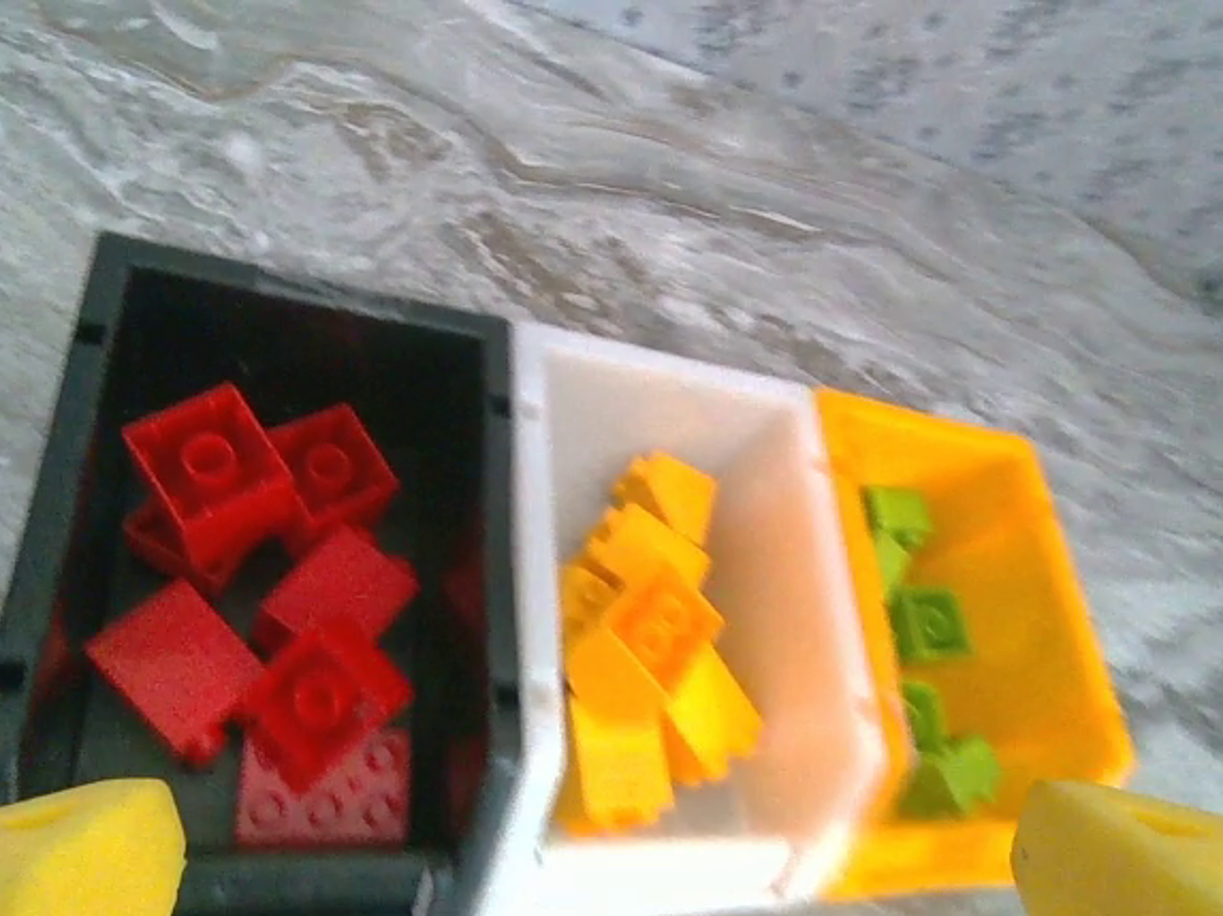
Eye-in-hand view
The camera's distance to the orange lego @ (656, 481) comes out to 32.8 cm.
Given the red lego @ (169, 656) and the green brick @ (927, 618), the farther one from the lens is the green brick.
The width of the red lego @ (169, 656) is 3.9 cm.
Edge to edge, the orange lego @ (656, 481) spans 3.6 cm.
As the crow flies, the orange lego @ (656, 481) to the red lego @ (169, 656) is 18.0 cm.
